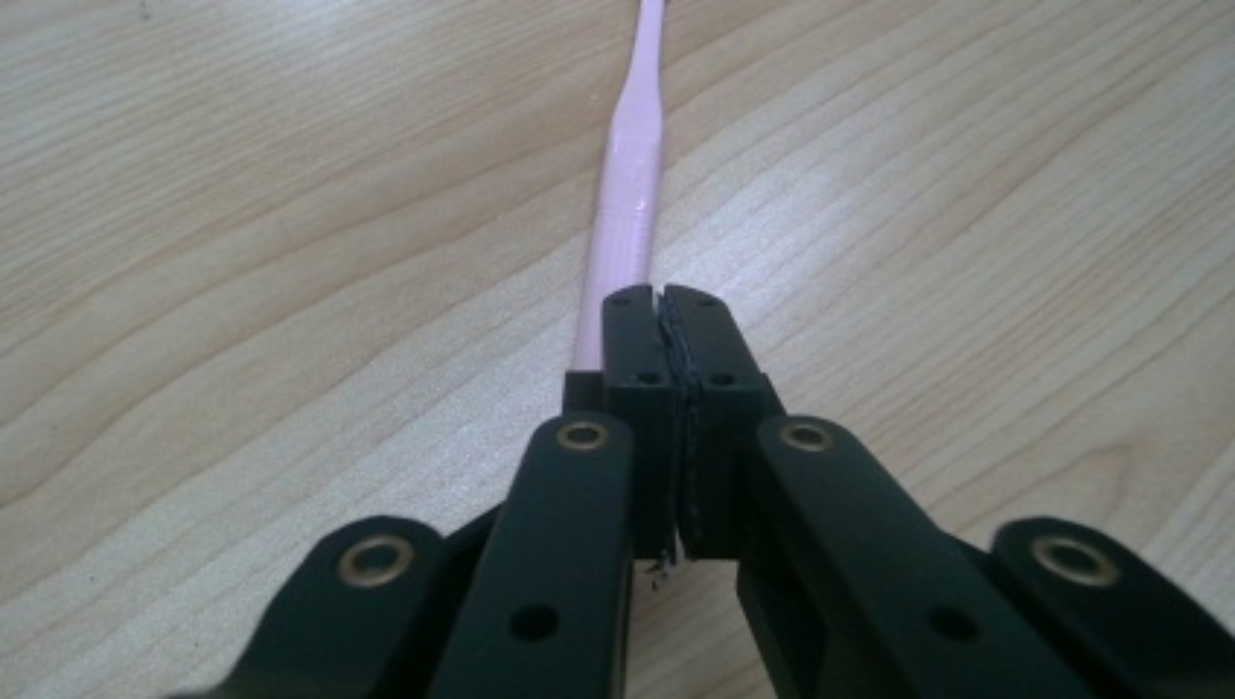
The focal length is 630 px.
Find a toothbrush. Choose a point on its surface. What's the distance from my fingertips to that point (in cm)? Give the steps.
Where the fingertips would meet: pixel (674, 361), depth ≈ 11.2 cm
Toothbrush: pixel (618, 254), depth ≈ 13.2 cm
Forward = object depth - fingertip depth = 13.2 - 11.2 = 2.0 cm
Right of the fingertips ≈ -1.0 cm
Down from the fingertips ≈ -2.2 cm
Straight-line distance = sqrt(forward^2 + right^2 + down^2) = sqrt(2.0^2 + (-1.0)^2 + (-2.2)^2) = 3.1 cm
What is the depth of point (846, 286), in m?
0.136
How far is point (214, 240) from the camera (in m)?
0.130
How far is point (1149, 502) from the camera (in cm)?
12.3
